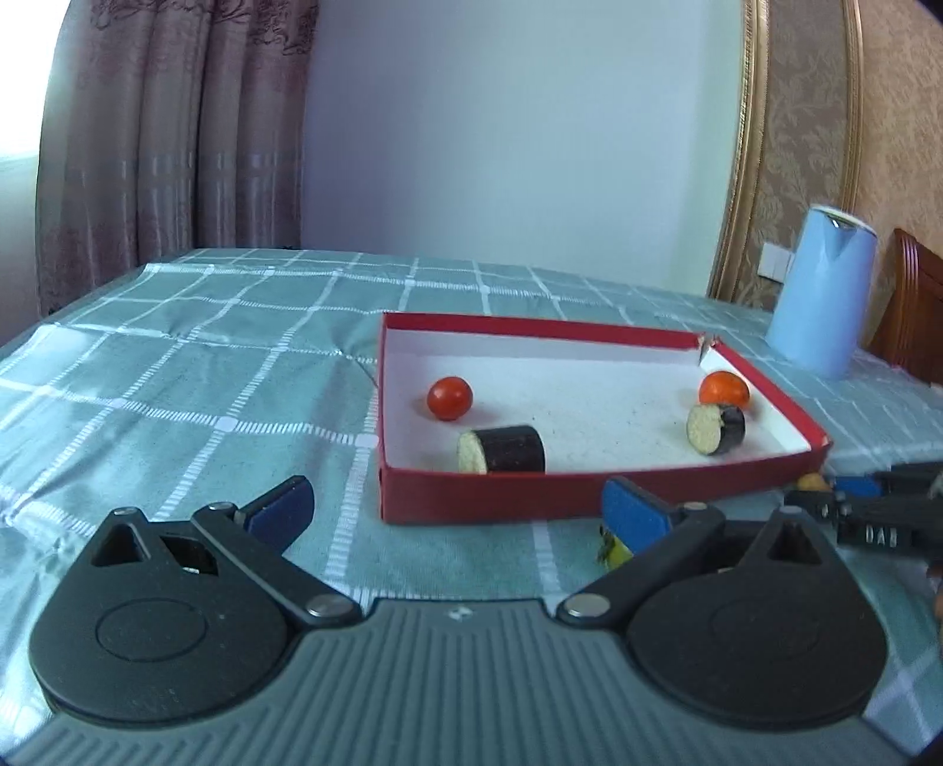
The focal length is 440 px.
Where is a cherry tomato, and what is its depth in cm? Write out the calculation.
Location: (449, 398)
Endpoints: (433, 415), (466, 381)
Span in pixels = sqrt((466 - 433)^2 + (415 - 381)^2) = 47 px
Actual span: about 2.9 cm
Distance = focal length * actual span / span in pixels = 440 * 2.9 / 47 = 27.1 cm
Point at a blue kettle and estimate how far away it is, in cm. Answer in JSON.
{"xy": [823, 289], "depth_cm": 44.9}
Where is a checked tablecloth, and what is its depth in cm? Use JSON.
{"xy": [177, 366], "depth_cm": 29.1}
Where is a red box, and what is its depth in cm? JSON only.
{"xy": [590, 492], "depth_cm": 19.8}
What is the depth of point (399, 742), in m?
0.036
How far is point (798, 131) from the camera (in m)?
0.756
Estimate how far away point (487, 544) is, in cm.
19.0
